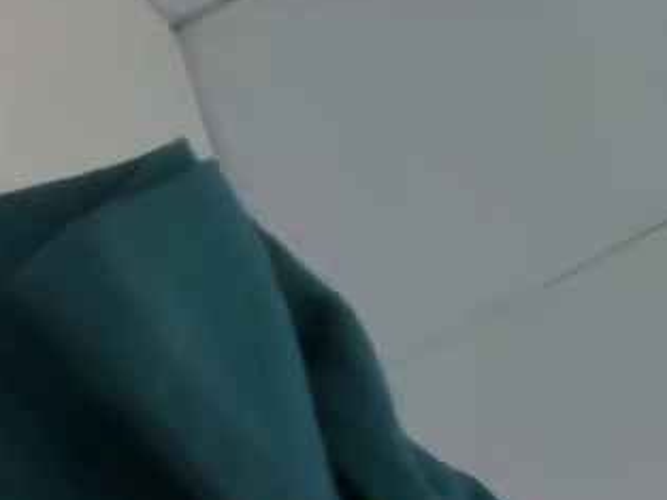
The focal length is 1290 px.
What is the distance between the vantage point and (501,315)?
0.928 meters

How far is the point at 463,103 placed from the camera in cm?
101.0

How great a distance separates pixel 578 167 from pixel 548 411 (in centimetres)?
18.7

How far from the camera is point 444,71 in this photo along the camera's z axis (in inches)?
40.46

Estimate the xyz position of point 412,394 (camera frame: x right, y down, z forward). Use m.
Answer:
(0.057, 0.105, 0.934)

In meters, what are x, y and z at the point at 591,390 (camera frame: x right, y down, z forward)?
(0.176, 0.096, 0.878)

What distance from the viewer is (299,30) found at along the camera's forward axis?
1098 mm

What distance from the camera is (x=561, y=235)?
934 mm

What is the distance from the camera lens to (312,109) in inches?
42.00

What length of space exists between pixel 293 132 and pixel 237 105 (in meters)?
0.062

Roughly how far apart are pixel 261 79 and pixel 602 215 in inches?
12.92

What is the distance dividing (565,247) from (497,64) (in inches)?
6.68

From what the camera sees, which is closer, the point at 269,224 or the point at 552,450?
the point at 552,450

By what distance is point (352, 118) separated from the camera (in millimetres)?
1047

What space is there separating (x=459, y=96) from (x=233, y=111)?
20.0 cm

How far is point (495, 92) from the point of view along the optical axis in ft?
3.288

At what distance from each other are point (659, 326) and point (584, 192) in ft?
0.395

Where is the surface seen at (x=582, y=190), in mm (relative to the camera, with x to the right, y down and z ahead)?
(182, -44, 942)

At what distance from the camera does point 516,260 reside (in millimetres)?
941

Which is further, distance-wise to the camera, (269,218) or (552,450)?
(269,218)
